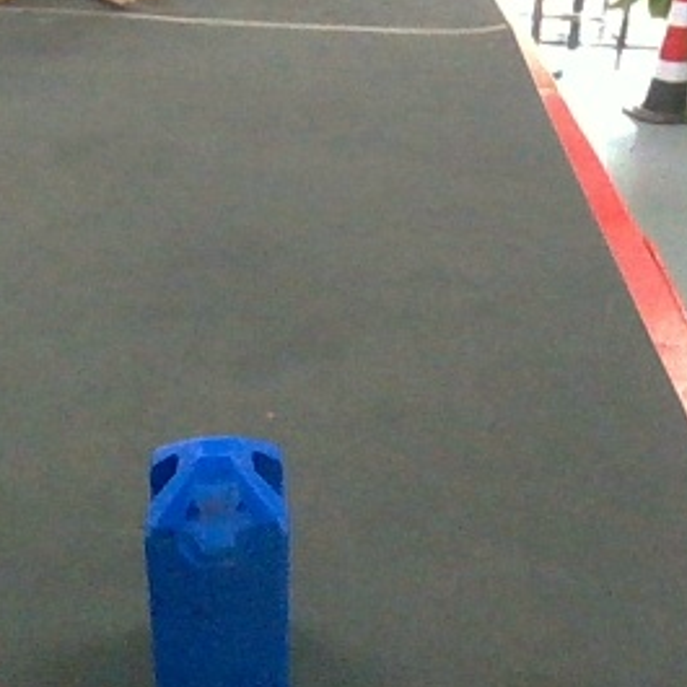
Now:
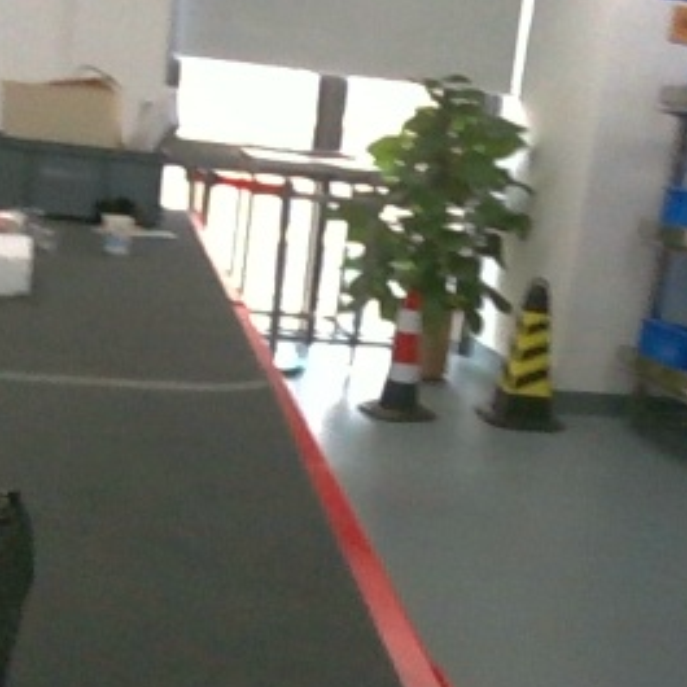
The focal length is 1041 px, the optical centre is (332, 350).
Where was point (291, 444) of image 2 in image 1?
[533, 81]
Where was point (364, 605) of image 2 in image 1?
[582, 192]
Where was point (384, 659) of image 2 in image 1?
[596, 230]
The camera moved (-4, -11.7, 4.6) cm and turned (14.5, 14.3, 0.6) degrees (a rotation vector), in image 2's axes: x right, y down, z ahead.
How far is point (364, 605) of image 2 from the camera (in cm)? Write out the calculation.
Same point in image 1: (582, 192)
Lens distortion: small
With the camera's turn undone = (582, 192) rotated by (-14.5, -14.3, -0.6) degrees = (315, 458)
Parallax in y = 458 − 605 = -147 px
Pixels from centre = 458 − 350 = 108 px
Depth = (focal length × move down − pixels from centre × move ahead) / parallax = (1041 × (-11.7) − 108 × 4.6) / (-147) = (-12179.7 − 496.8) / (-147) = -12676.5 / (-147) = 86.2 cm
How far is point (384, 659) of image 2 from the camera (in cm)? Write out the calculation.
Same point in image 1: (596, 230)
Lens distortion: small
With the camera's turn undone = (596, 230) rotated by (-14.5, -14.3, -0.6) degrees = (330, 495)
Parallax in y = 495 − 659 = -164 px
Pixels from centre = 495 − 350 = 145 px
Depth = (focal length × move down − pixels from centre × move ahead) / parallax = (1041 × (-11.7) − 145 × 4.6) / (-164) = (-12179.7 − 667) / (-164) = -12846.7 / (-164) = 78.3 cm
